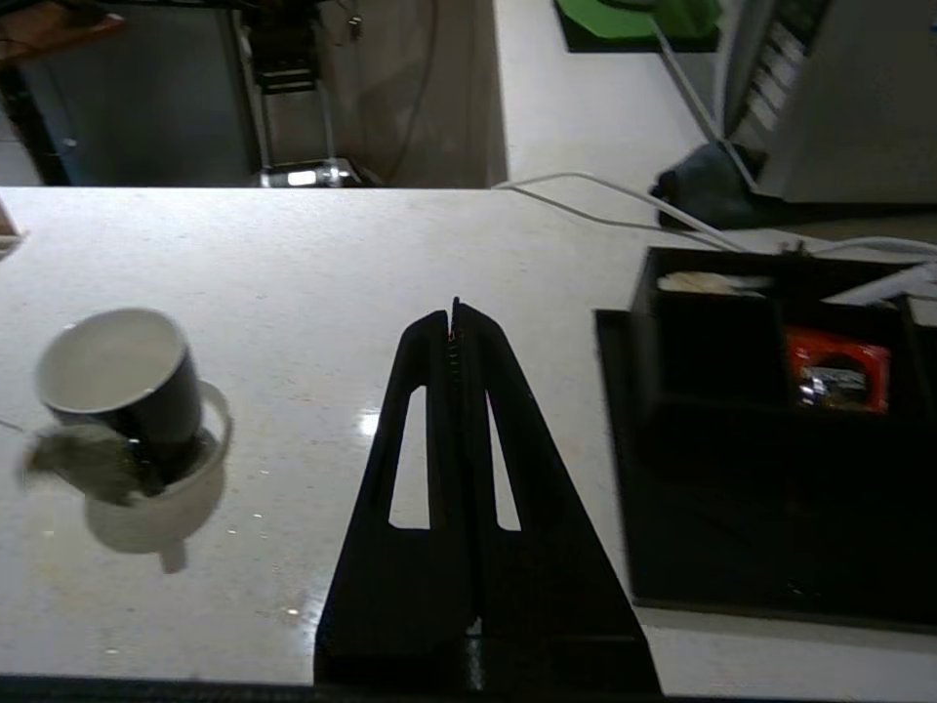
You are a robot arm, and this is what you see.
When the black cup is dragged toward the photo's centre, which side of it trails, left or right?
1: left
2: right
1
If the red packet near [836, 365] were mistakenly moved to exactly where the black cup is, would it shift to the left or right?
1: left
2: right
1
